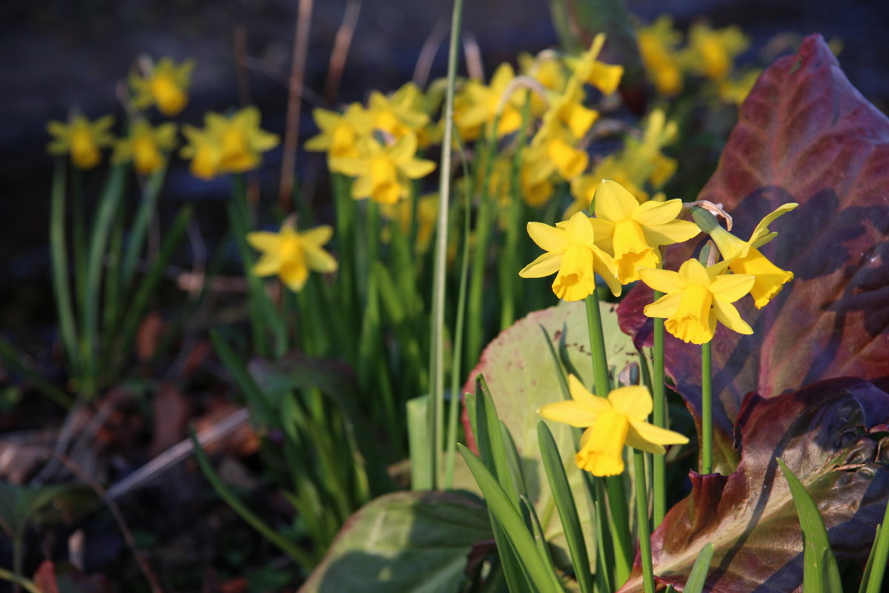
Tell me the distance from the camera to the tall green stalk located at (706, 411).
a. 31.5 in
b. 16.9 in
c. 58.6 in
b. 16.9 in
